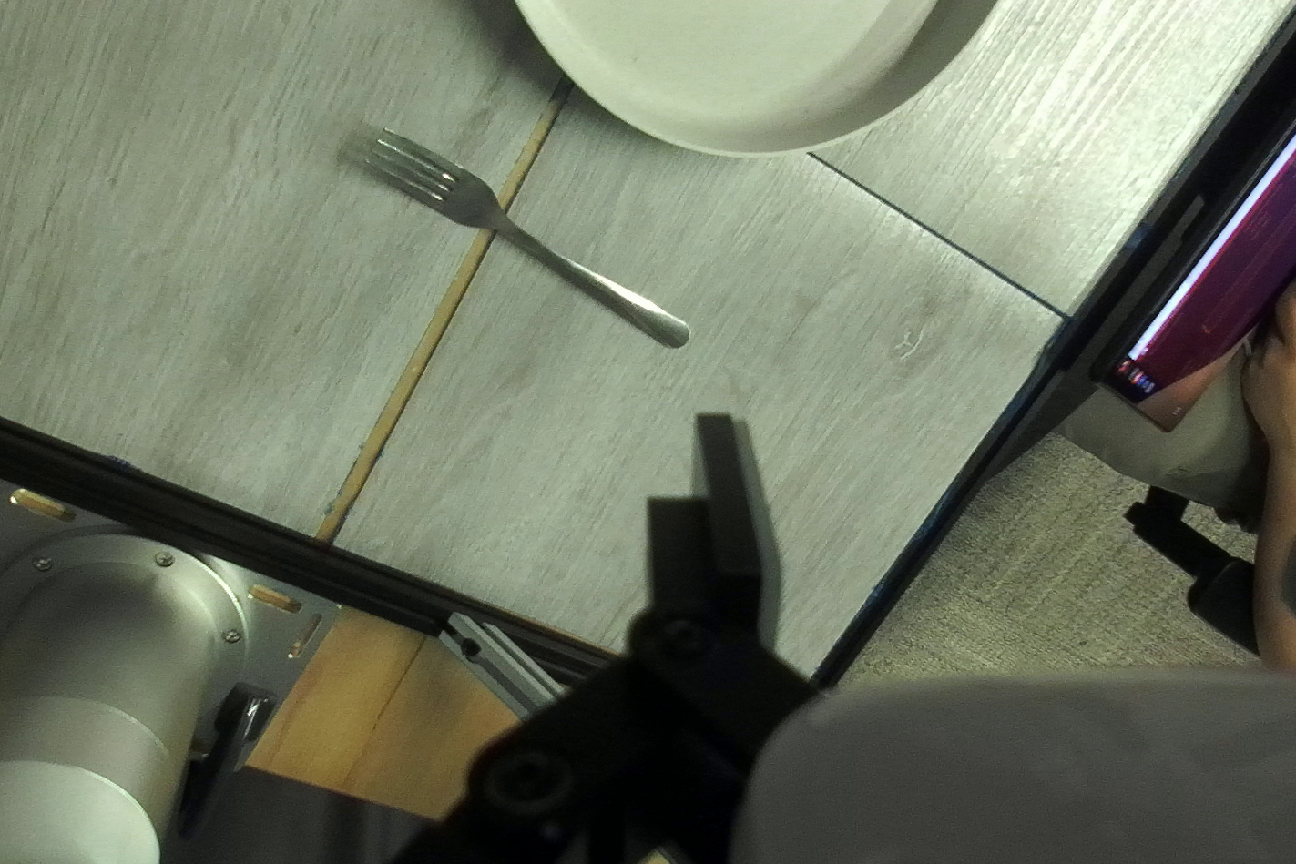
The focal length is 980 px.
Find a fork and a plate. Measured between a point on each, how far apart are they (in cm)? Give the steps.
Fork: pixel (423, 175), depth ~ 45.4 cm
Plate: pixel (745, 59), depth ~ 45.8 cm
Offset across the image ~ 15.9 cm
Depth offset = 45.8 - 45.4 = 0.4 cm
Distance = sqrt(offset across the image**2 + depth offset**2) = sqrt(15.9**2 + 0.4**2) = 15.9 cm
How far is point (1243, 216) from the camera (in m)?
0.526
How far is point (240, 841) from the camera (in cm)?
52.7
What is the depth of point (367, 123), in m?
0.442
